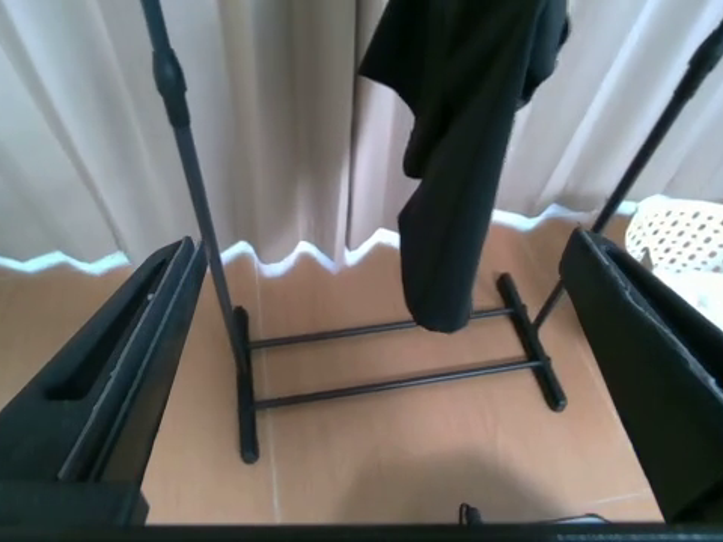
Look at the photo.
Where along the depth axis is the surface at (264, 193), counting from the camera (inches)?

49.4

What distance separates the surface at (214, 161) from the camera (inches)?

46.0

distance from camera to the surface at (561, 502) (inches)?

43.7

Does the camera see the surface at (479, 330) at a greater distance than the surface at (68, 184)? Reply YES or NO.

YES

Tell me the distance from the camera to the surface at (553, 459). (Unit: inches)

45.9

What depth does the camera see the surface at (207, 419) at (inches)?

46.1

